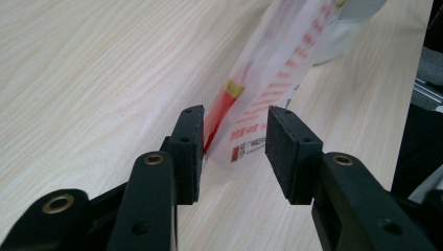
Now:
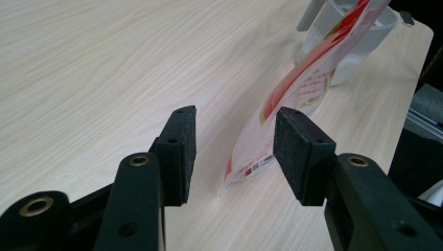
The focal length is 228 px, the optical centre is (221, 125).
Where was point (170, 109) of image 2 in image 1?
[122, 113]
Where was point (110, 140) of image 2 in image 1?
[41, 166]
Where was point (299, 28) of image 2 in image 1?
out of view
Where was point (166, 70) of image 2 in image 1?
[114, 60]
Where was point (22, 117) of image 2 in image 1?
out of view
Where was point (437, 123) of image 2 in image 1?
[427, 82]
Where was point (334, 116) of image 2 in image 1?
[329, 100]
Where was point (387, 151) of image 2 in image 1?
[393, 138]
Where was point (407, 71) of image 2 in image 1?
[412, 34]
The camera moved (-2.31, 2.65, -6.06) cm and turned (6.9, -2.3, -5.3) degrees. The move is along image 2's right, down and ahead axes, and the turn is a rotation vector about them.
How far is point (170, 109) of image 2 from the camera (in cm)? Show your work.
Match in image 1: (122, 113)
Lens distortion: small
With the camera's turn undone = (122, 113) rotated by (-6.9, 2.3, 5.3) degrees = (133, 132)
Disparity in x = 133 − 170 = -37 px
Pixels from centre = 133 − 221 = -88 px
Depth = (focal length × move right − pixels from centre × move ahead) ÷ disparity = (228 × (-2.31) − (-88) × (-6.06)) ÷ (-37) = (-526.68 − 533.28) ÷ (-37) = -1059.96 ÷ (-37) = 28.6 cm
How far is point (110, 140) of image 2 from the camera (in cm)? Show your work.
Match in image 1: (41, 166)
Lens distortion: small
With the camera's turn undone = (41, 166) rotated by (-6.9, 2.3, 5.3) degrees = (47, 177)
Disparity in x = 47 − 110 = -63 px
Pixels from centre = 47 − 221 = -174 px
Depth = (focal length × move right − pixels from centre × move ahead) ÷ disparity = (228 × (-2.31) − (-174) × (-6.06)) ÷ (-63) = (-526.68 − 1054.44) ÷ (-63) = -1581.12 ÷ (-63) = 25.1 cm
